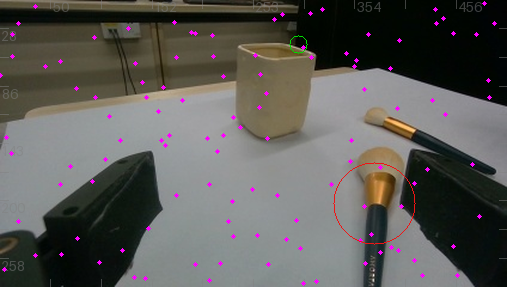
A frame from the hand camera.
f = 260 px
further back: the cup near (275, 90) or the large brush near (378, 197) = cup
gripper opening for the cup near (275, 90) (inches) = 3.8
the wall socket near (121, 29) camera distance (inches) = 49.4
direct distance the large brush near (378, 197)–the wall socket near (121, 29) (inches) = 55.4
